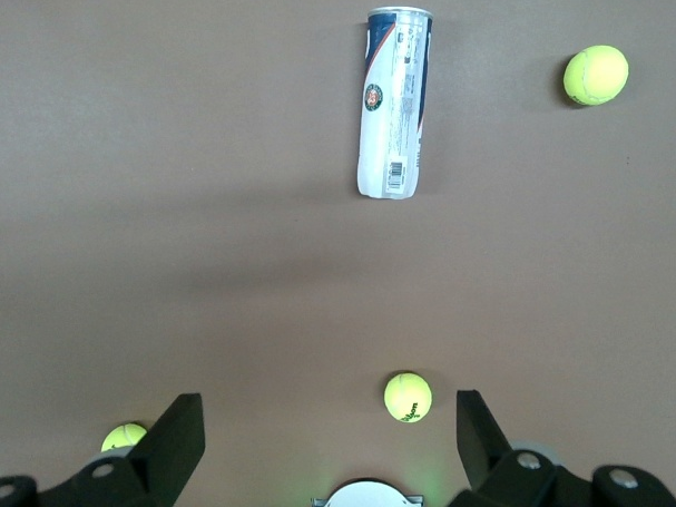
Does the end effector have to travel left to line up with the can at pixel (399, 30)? no
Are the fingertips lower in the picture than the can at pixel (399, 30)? Yes.
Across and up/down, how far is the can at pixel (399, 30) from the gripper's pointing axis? To line the gripper up with the can at pixel (399, 30) in its own frame, it should move 5.8 cm right and 25.3 cm up.
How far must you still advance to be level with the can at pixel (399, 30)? In the pointing direction, the distance still to close between the jaws and the can at pixel (399, 30) is 33.6 cm.
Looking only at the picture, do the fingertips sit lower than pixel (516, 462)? No.
